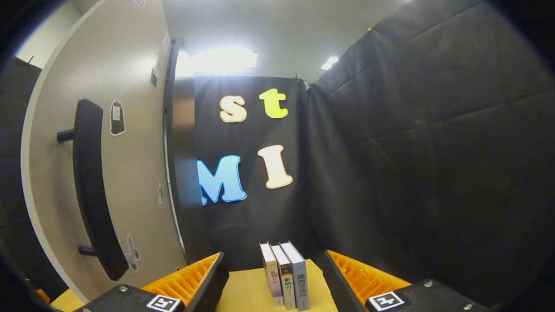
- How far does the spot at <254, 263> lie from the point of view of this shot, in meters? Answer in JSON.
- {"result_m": 0.79}
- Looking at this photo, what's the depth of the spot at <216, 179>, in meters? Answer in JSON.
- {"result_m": 0.89}
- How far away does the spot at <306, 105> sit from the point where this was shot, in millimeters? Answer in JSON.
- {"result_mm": 1089}
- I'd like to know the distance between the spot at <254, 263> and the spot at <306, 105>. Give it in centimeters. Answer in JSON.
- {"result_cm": 99}
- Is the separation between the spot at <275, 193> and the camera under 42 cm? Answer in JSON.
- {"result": false}
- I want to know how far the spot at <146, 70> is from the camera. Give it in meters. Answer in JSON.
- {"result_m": 0.24}
